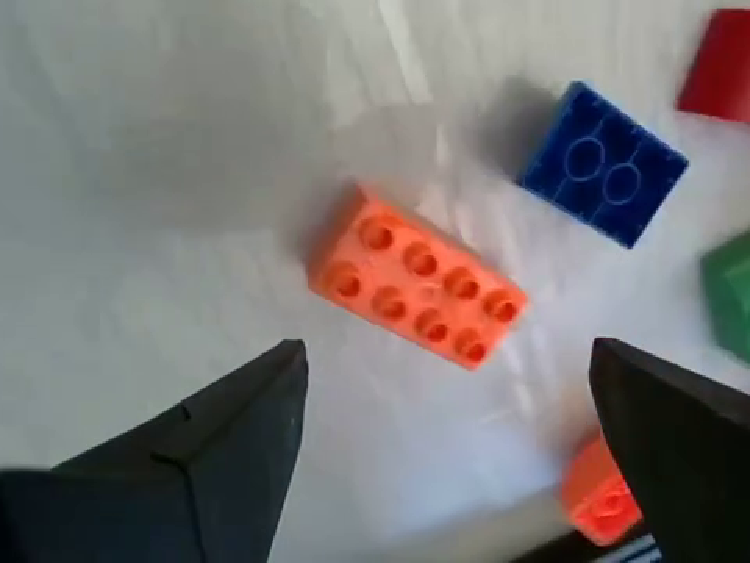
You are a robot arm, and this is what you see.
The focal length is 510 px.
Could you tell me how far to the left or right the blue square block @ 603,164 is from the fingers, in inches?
2.0 in to the right.
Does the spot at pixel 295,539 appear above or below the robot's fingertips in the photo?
Below.
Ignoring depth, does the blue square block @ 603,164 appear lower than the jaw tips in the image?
No.
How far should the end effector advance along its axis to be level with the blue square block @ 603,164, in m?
Around 0.057 m.
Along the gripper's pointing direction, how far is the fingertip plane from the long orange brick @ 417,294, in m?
Around 0.046 m.
